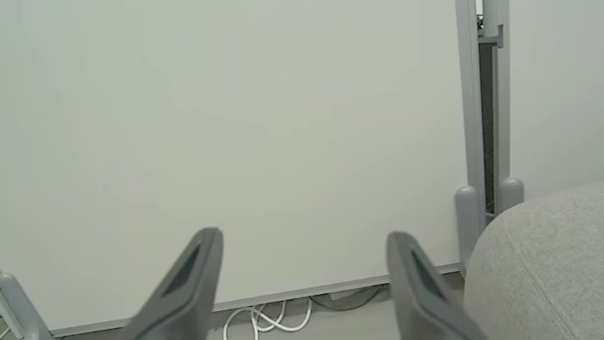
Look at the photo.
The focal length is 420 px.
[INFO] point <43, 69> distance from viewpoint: 72.2 cm
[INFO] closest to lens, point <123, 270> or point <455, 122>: Point <455, 122>
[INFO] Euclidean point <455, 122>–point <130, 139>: 56.8 cm
